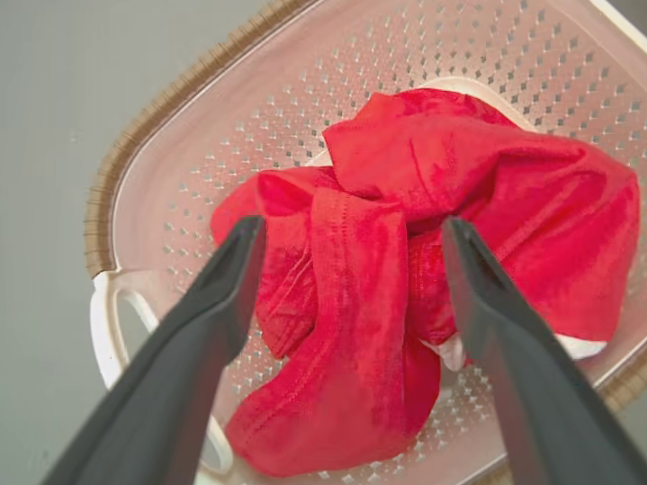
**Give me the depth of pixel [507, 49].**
28.8 centimeters

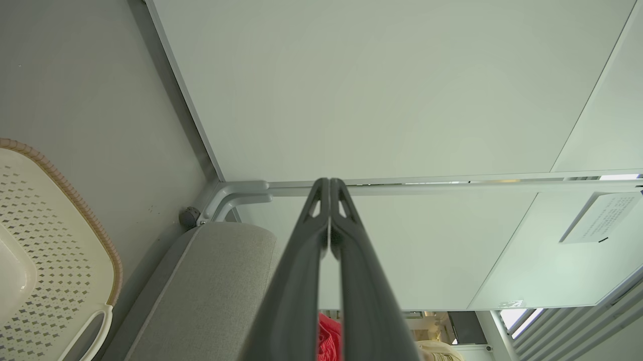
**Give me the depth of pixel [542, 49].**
58.0 centimeters

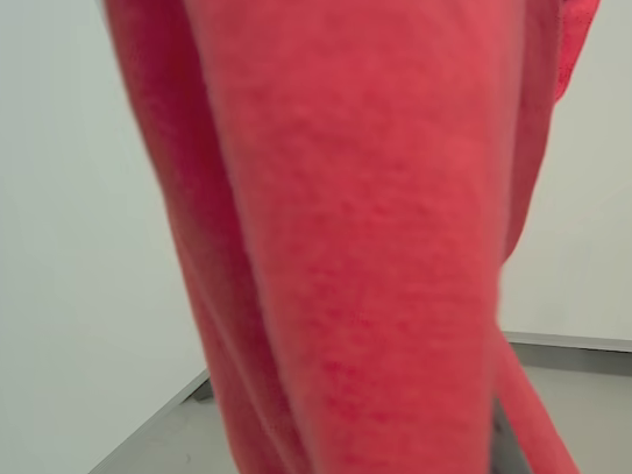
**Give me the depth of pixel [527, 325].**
84.1 centimeters

